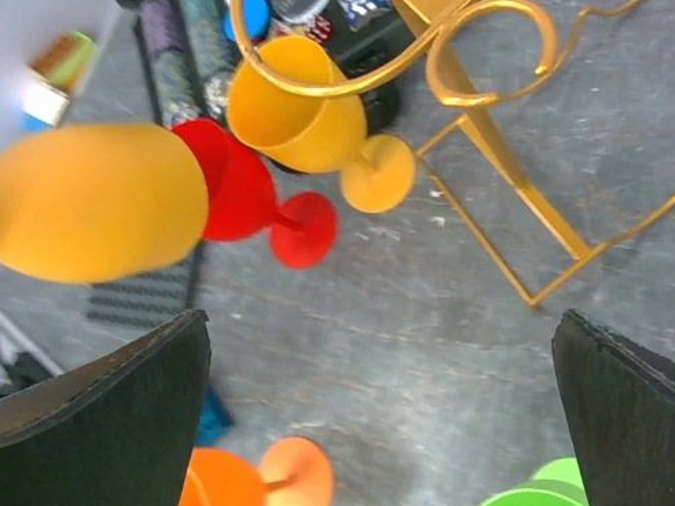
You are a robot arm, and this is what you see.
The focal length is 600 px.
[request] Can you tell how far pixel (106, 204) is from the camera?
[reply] approx. 11 inches
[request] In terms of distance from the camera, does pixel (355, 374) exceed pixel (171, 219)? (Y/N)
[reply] Y
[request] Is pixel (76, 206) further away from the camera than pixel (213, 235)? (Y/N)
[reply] N
